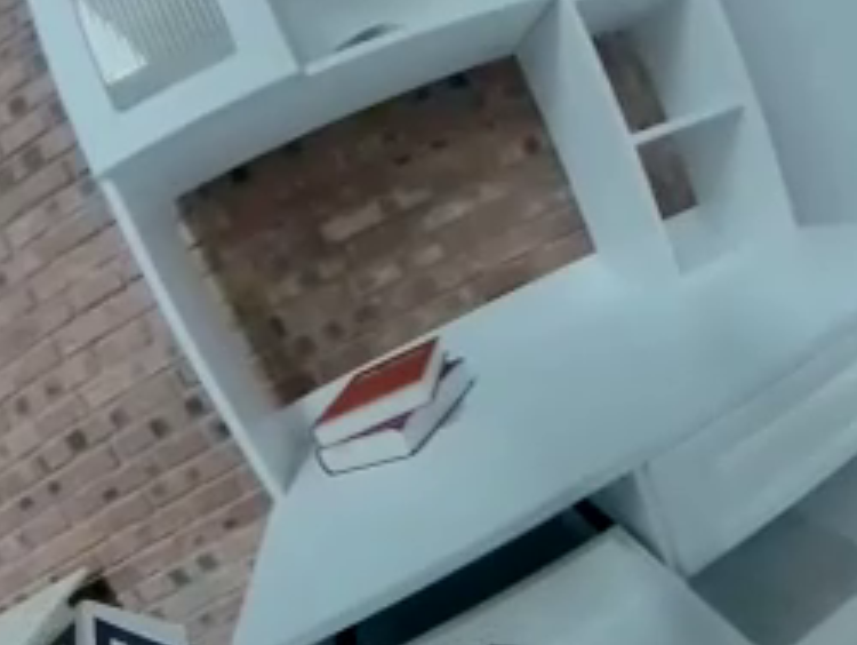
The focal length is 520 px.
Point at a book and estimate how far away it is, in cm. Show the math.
Position in the image: (399, 382)
Edge pixels: (312, 428), (444, 362)
Span in pixels = sqrt((444 - 312)^2 + (428 - 362)^2) = 148 px
Actual span: about 19.2 cm
Depth = focal length * actual span / span in pixels = 520 * 19.2 / 148 = 67.5 cm
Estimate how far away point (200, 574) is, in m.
0.975
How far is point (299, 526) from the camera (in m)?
0.577
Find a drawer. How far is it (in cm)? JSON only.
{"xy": [735, 475], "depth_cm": 46.8}
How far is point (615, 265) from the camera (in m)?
0.947
